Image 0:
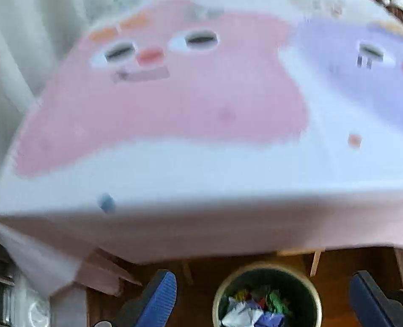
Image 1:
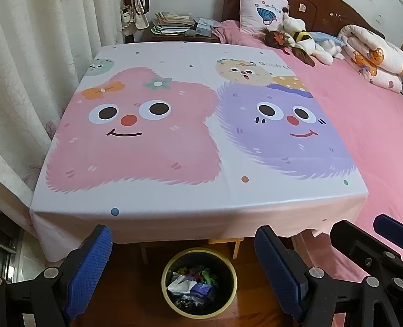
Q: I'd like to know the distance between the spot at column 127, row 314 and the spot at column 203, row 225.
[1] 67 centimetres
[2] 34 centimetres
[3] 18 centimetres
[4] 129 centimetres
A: 1
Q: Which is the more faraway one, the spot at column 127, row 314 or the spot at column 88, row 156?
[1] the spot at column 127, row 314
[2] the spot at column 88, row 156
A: 1
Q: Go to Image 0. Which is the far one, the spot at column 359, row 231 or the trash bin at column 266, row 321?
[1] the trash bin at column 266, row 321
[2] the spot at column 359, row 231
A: 1
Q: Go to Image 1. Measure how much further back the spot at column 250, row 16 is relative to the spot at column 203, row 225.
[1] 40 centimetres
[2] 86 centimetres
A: 2
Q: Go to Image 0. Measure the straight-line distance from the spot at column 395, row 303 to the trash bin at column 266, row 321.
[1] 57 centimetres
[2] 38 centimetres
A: 1
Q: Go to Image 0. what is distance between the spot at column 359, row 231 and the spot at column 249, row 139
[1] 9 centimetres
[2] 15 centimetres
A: 2
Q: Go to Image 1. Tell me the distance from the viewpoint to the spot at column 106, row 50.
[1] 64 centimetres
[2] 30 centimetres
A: 1
